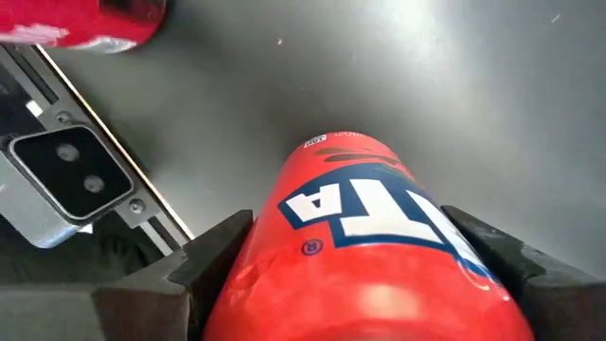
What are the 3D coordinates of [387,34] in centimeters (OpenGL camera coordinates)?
(3.9, 6.6, -15.0)

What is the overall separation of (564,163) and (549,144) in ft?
0.049

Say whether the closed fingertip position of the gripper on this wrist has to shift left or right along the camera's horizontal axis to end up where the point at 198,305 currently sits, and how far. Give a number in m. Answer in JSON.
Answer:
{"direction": "left", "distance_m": 0.034}

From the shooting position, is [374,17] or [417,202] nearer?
[417,202]

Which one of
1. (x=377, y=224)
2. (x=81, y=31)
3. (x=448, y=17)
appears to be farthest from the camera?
(x=448, y=17)

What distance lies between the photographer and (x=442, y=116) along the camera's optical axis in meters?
0.161

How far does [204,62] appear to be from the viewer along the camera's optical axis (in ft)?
0.515

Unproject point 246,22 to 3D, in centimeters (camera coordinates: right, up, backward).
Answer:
(-3.0, 7.3, -15.1)

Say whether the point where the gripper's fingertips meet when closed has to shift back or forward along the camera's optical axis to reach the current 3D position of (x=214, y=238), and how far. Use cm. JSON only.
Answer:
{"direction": "back", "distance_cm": 2.8}

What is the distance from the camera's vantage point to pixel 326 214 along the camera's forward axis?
6.3cm

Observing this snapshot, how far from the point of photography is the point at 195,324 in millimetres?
65

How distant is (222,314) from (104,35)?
0.118 metres

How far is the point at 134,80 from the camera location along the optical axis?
161 millimetres

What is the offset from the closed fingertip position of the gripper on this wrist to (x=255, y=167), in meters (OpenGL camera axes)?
(-0.040, 0.020, -0.064)

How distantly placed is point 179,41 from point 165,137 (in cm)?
5.2

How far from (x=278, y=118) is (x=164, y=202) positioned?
0.278ft

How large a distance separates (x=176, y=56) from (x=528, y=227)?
0.218m

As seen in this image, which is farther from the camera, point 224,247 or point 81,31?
point 81,31

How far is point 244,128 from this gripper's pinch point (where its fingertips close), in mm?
84

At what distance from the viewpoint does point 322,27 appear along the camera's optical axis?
150mm

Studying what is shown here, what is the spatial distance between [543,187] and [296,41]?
157 millimetres

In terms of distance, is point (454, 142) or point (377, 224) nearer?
point (377, 224)

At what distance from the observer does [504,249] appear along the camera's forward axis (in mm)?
74

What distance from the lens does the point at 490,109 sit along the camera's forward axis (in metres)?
0.159

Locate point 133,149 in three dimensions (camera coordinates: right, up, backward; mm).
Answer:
(-98, 12, -172)

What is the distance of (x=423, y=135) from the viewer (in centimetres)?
16.5

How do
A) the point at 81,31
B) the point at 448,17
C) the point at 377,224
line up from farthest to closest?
1. the point at 448,17
2. the point at 81,31
3. the point at 377,224
